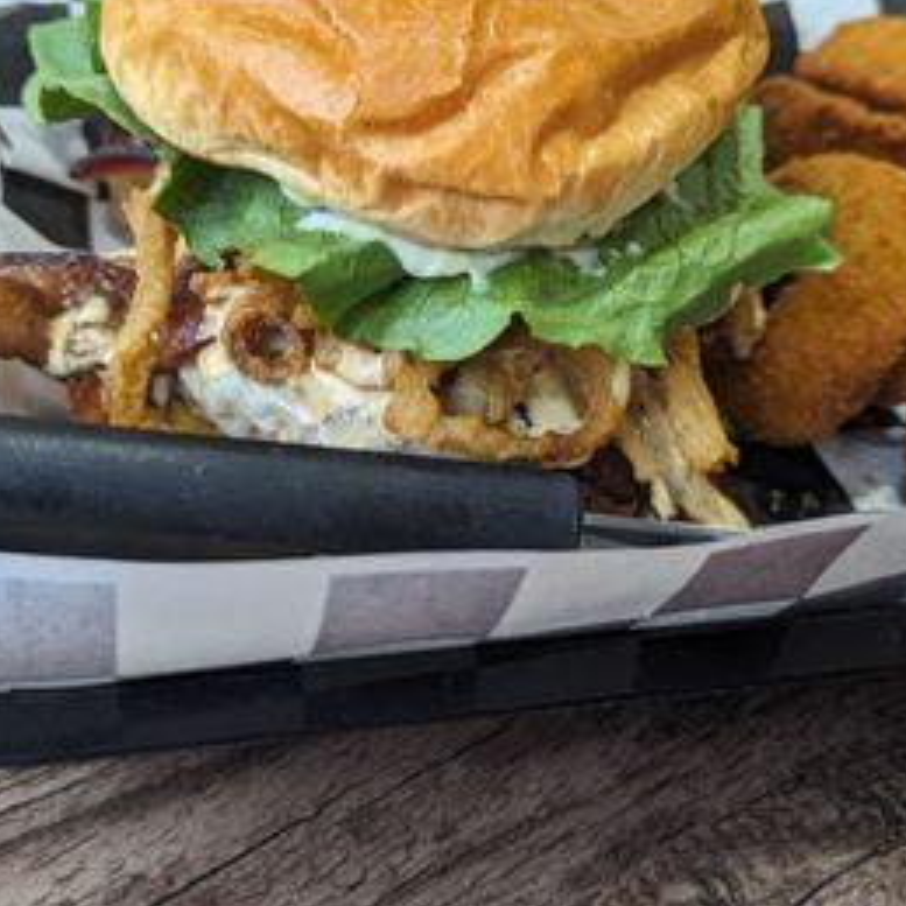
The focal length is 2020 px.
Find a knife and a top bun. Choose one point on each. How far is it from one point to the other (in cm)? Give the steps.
Knife: at (85, 487), depth ≈ 27.0 cm
Top bun: at (439, 36), depth ≈ 32.7 cm
Gap across the image ≈ 8.2 cm
Depth gap = 32.7 − 27.0 = 5.7 cm
Total distance = √(gap across the image² + depth gap²) = √(8.2² + 5.7²) = 10.0 cm
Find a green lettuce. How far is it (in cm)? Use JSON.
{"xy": [473, 309], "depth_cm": 33.6}
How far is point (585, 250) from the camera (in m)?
0.345
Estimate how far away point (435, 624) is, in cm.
29.9
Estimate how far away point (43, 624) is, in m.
0.283
